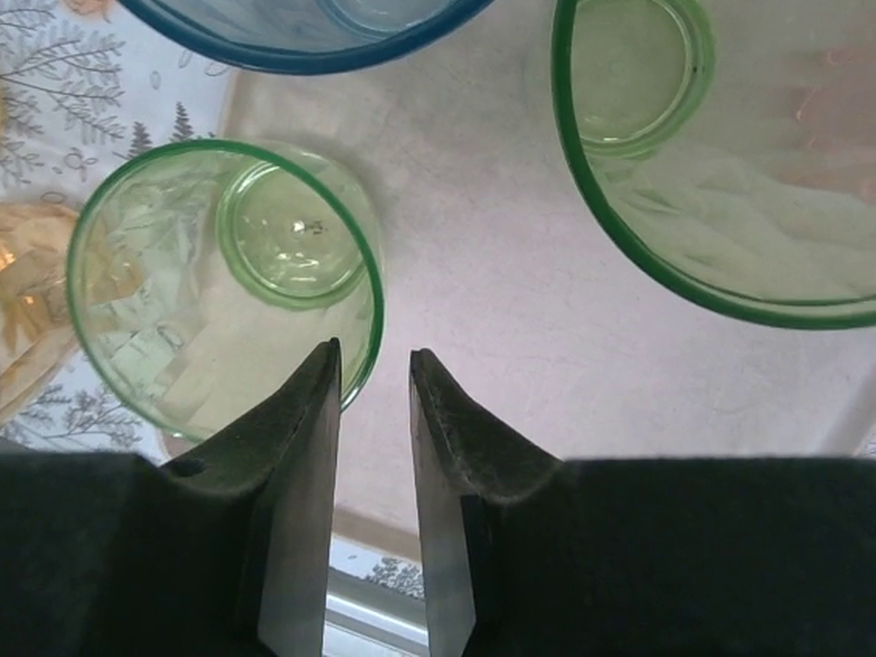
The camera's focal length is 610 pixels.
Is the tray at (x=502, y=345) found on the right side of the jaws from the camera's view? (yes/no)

yes

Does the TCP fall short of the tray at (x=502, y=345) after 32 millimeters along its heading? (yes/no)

yes

